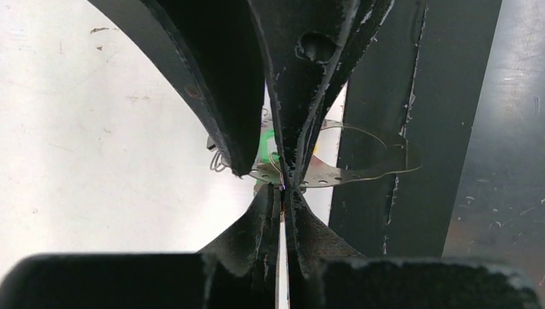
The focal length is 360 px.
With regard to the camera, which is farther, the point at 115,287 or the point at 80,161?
the point at 80,161

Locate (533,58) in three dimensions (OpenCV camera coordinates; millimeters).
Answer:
(241, -89, 313)

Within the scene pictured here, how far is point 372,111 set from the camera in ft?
1.094

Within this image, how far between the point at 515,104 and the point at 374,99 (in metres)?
0.136

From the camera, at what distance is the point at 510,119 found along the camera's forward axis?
1.081ft

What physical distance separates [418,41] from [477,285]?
1.061ft

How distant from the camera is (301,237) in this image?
3.47 inches

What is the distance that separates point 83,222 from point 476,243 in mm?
420

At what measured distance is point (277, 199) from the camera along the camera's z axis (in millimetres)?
122

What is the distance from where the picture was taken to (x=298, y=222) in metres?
0.098

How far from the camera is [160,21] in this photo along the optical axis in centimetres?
7.6

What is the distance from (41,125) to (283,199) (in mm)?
330

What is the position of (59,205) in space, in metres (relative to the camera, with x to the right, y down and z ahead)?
(-0.224, 0.053, 0.380)

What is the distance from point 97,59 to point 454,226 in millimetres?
392

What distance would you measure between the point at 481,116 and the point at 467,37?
0.078 metres

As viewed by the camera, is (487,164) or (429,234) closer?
(487,164)

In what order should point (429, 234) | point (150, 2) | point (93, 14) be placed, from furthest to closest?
point (429, 234) → point (93, 14) → point (150, 2)

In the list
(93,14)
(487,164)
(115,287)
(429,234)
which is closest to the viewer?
(115,287)

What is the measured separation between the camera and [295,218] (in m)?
0.103

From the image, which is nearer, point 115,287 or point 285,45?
point 115,287

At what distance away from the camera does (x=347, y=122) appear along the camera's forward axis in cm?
33.8

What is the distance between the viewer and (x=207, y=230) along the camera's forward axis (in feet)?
1.244

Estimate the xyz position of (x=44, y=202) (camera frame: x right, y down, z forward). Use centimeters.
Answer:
(-23.9, 5.0, 38.0)
